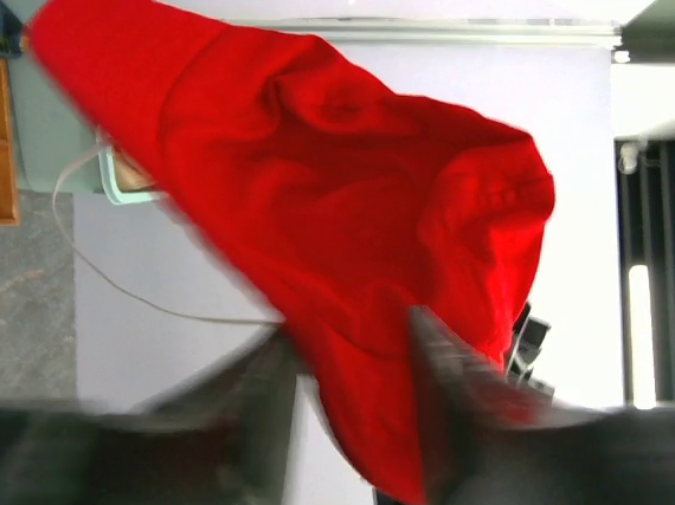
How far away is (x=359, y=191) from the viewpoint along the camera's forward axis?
0.150 meters

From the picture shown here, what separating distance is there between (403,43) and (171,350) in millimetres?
660

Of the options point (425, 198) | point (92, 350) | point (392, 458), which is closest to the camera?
point (392, 458)

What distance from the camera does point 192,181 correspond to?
5.44 inches

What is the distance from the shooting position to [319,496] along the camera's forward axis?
774 millimetres

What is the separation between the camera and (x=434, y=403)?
9.2 centimetres

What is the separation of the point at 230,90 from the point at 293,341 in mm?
80

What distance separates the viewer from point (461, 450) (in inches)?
2.70

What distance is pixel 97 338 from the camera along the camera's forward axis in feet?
2.505

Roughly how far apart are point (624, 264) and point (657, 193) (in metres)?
0.404

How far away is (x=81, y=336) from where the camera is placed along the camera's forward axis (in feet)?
2.494

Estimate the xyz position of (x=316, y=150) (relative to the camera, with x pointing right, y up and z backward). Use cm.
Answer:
(-0.7, 3.3, -15.2)

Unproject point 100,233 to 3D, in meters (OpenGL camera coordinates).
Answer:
(-0.387, 0.031, -0.770)

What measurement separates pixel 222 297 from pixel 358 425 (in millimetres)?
692

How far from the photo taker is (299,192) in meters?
0.148

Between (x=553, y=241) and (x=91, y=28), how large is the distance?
82.3 centimetres

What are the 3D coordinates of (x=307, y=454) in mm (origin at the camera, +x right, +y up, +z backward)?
(-50, -339, -774)

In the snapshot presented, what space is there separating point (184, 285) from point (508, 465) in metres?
0.782

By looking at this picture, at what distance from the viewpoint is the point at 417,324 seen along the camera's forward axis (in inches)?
4.88

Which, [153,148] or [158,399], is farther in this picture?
[158,399]

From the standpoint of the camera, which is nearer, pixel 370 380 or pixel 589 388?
pixel 370 380

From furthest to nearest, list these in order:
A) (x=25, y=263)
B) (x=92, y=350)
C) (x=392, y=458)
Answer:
1. (x=92, y=350)
2. (x=25, y=263)
3. (x=392, y=458)

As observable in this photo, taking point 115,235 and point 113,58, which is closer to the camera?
point 113,58
